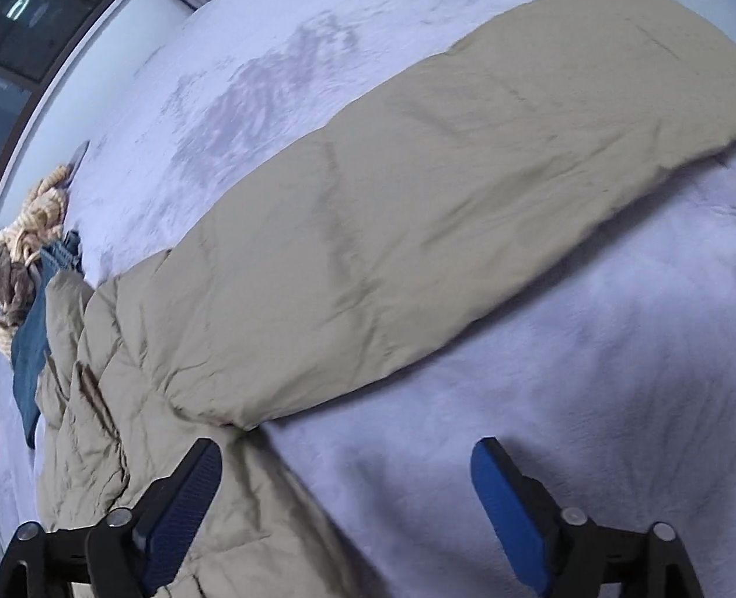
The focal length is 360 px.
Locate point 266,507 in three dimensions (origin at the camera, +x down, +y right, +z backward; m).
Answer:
(0.099, -0.048, -0.145)

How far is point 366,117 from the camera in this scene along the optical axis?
0.643 ft

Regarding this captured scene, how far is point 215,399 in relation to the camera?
176mm

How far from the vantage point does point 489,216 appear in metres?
0.133

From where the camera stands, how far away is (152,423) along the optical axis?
0.680 ft

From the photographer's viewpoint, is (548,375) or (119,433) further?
(119,433)

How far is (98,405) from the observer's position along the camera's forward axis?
0.842 ft

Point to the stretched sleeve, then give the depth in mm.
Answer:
(471, 195), 140 mm

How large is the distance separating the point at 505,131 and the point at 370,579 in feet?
0.689

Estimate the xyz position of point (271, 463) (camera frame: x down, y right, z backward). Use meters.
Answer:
(0.083, -0.049, -0.165)

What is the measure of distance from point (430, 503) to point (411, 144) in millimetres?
164

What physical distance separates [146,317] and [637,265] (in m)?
0.300

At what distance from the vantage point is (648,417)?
3.67 inches

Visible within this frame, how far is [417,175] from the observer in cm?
15.7

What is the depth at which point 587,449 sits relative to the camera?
10.3 centimetres

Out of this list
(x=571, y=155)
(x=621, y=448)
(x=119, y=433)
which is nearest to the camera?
(x=621, y=448)

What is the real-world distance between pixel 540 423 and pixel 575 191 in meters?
0.089

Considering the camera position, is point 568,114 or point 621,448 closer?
point 621,448
